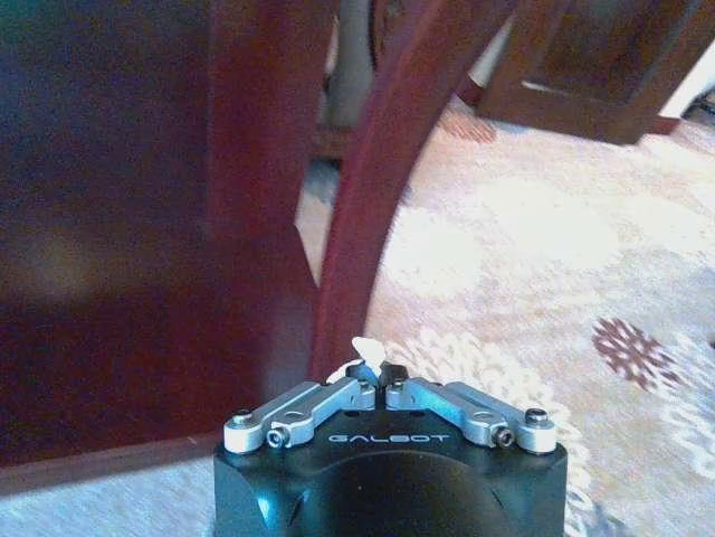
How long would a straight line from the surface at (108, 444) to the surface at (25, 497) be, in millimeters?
105 mm.
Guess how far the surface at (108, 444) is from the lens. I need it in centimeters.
50.6 cm.
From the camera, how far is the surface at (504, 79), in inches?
57.1 in.
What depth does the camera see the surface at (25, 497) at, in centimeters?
49.4 cm.
